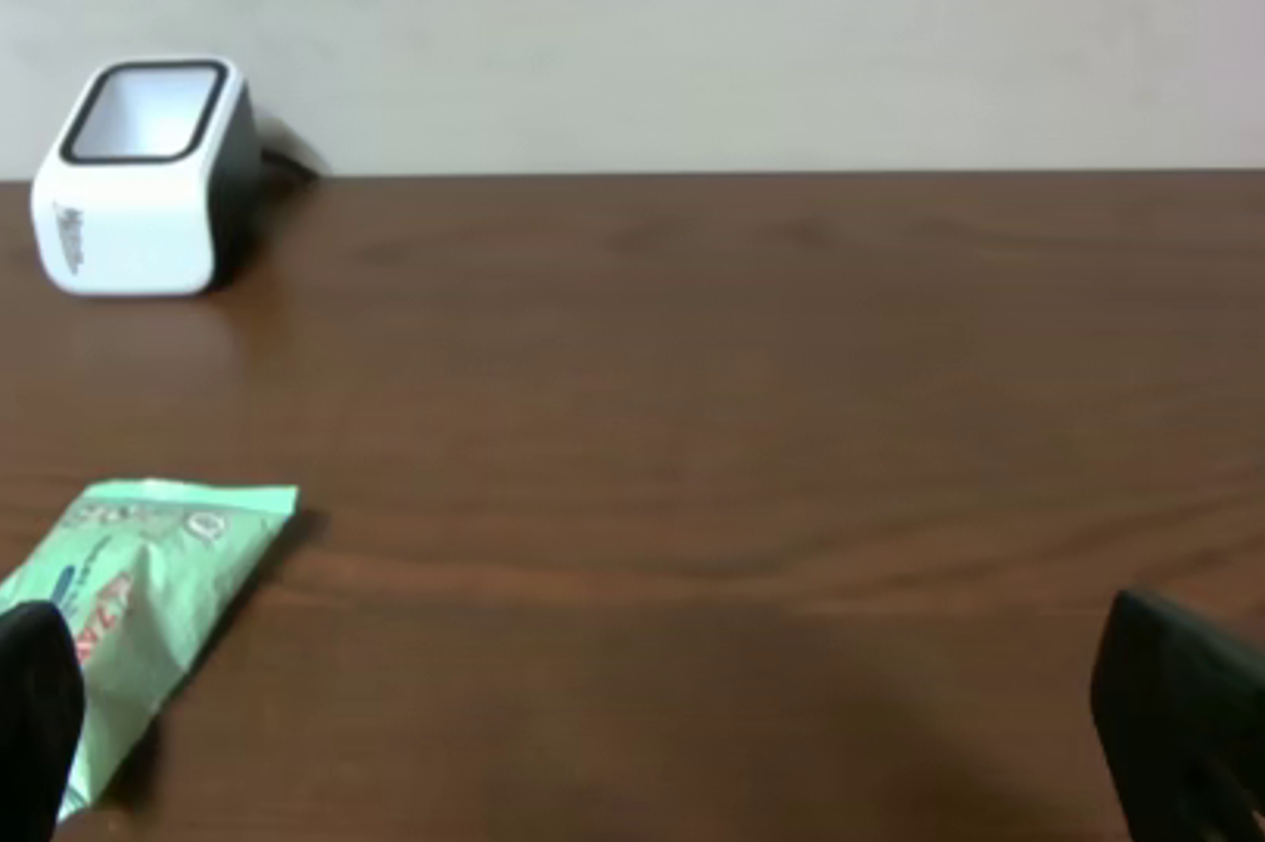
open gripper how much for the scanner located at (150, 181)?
11.2 cm

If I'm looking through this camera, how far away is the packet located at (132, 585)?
28.6 cm

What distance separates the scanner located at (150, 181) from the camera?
46.2 cm

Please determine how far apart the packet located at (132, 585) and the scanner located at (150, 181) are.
23.5 cm

